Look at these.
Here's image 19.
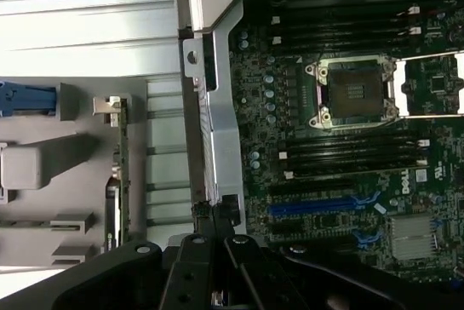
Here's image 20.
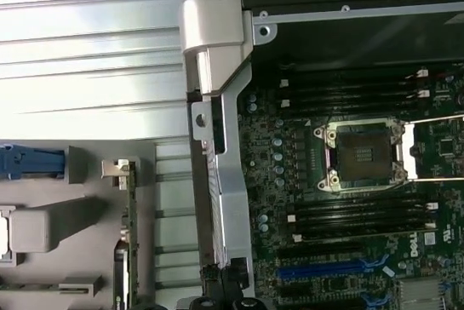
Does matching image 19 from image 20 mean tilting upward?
No.
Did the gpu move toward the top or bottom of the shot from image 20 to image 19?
Top.
